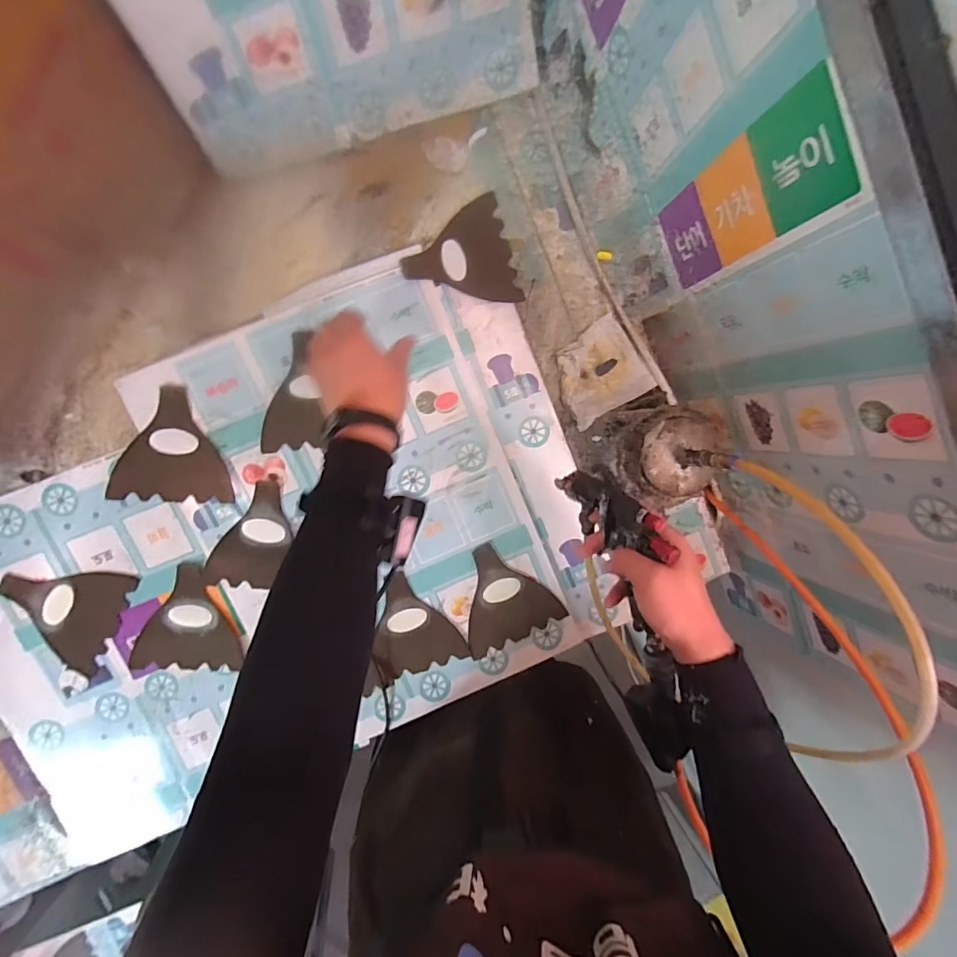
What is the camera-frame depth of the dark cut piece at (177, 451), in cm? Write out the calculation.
Edge pixels: (105, 494), (235, 494)
Actual size across the line of sight ~ 15.1 cm
Size in the image = 235 - 105 = 130 px
Focal length ~ 470 px
Distance = focal length * actual size / size in the image = 470 * 15.1 / 130 = 54.6 cm
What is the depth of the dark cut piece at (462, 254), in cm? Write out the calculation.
Edge pixels: (401, 270), (516, 270)
Actual size across the line of sight ~ 13.9 cm
Size in the image = 516 - 401 = 115 px
Distance = focal length * actual size / size in the image = 470 * 13.9 / 115 = 56.8 cm
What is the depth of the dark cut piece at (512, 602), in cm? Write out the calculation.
Edge pixels: (486, 543), (486, 656)
Actual size across the line of sight ~ 14.7 cm
Size in the image = 656 - 543 = 113 px
Distance = focal length * actual size / size in the image = 470 * 14.7 / 113 = 61.1 cm
